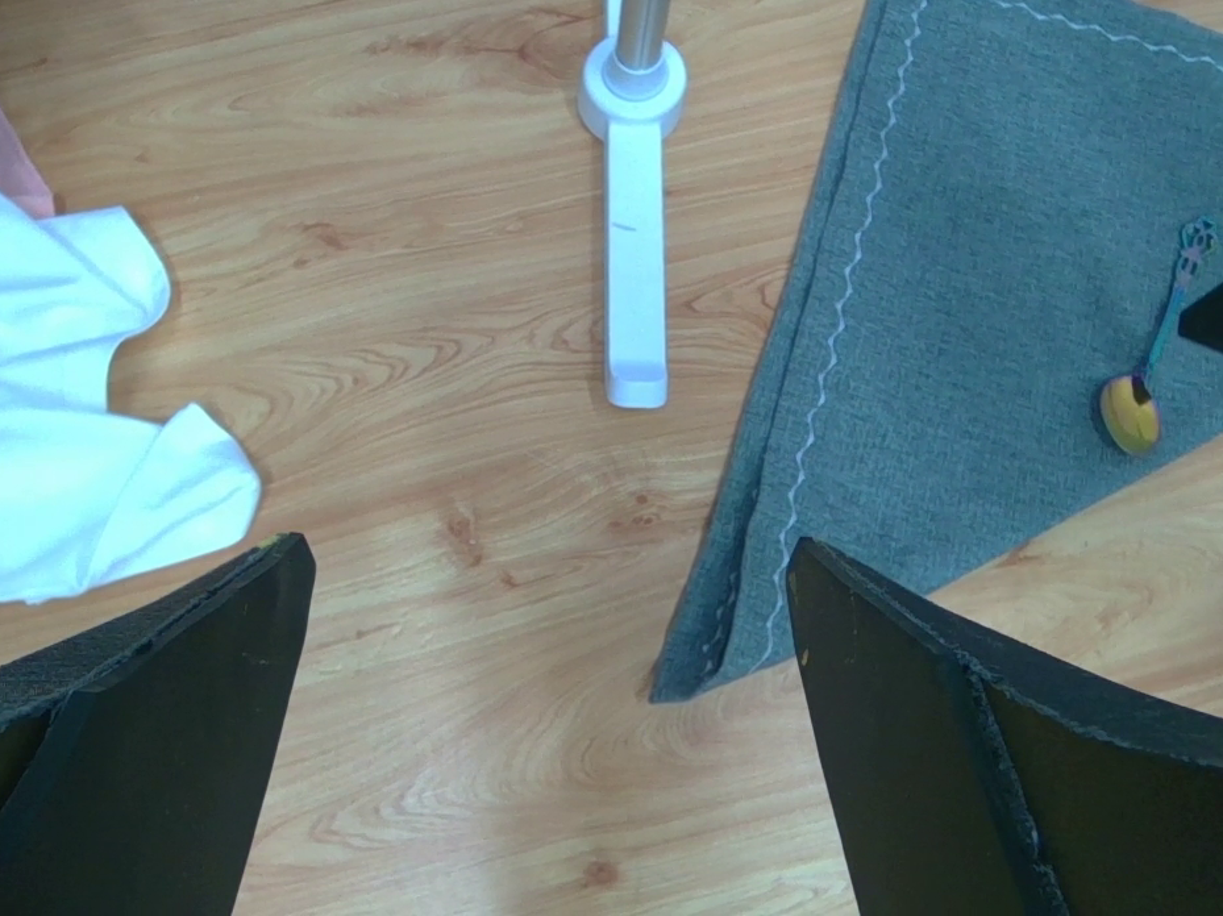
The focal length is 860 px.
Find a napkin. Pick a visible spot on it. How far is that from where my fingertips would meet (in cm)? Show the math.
Where the fingertips would meet: pixel (548, 559), depth ≈ 14.9 cm
Napkin: pixel (1005, 266), depth ≈ 47.1 cm
Forward = object depth - fingertip depth = 47.1 - 14.9 = 32.2 cm
Right of the fingertips ≈ 25.1 cm
Down from the fingertips ≈ -12.1 cm
Distance = √(forward² + right² + down²) = √(32.2² + 25.1² + (-12.1)²) = 42.6 cm
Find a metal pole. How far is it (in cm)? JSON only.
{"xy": [633, 224], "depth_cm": 44.9}
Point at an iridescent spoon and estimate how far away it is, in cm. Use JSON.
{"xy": [1130, 415], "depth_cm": 43.5}
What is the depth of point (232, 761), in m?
0.11
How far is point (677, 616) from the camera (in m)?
0.42
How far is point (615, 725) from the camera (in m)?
0.41
